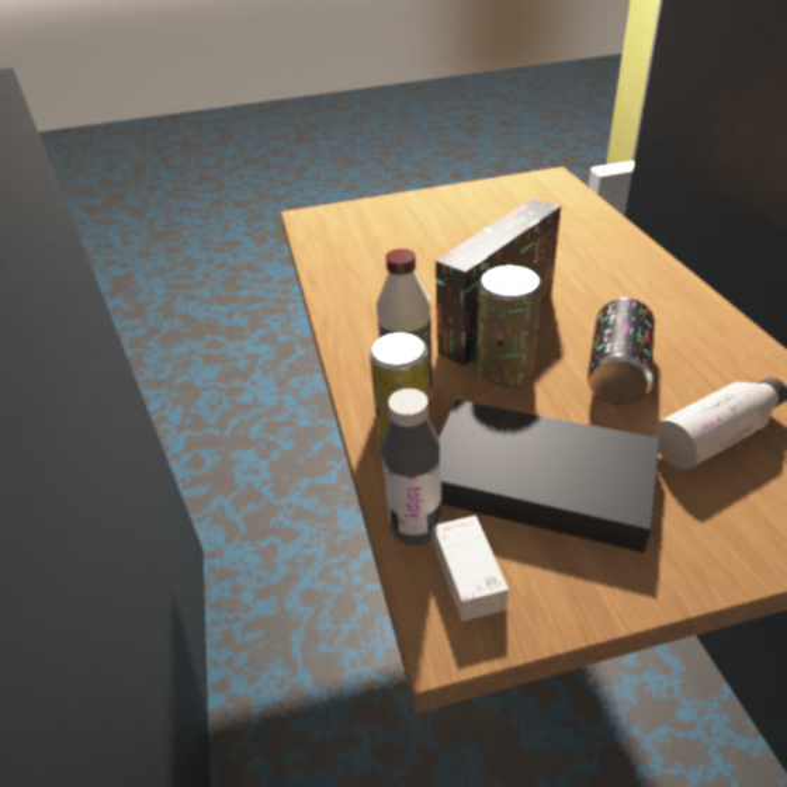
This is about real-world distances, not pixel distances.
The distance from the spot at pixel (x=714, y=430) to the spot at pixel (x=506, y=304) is 23 cm.
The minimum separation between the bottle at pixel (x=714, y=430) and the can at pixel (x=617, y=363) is 4 cm.
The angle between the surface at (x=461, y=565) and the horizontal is 0°.
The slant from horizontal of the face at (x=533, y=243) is 90°.
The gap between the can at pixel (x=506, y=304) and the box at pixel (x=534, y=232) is 1 cm.
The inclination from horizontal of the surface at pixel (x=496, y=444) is 0°.
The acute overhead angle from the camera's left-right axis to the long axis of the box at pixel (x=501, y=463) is 20°.
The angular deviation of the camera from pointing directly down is 50°.
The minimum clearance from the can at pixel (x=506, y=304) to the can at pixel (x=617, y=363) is 6 cm.
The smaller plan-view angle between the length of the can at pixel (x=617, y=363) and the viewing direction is 21°.
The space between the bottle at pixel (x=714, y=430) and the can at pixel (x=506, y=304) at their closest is 15 cm.
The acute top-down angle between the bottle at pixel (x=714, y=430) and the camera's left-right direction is 30°.
